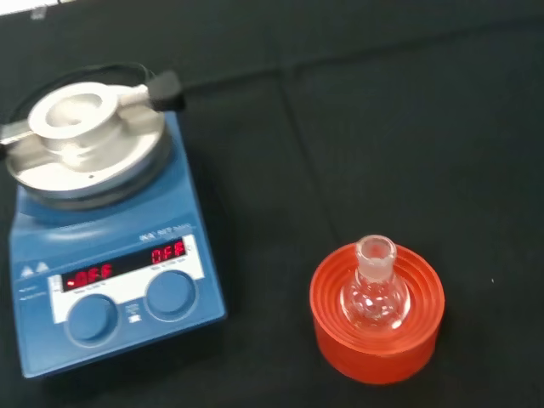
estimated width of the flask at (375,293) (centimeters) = 3.9
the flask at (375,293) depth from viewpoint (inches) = 14.2
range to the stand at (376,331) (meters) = 0.371
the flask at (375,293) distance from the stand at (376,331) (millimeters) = 31
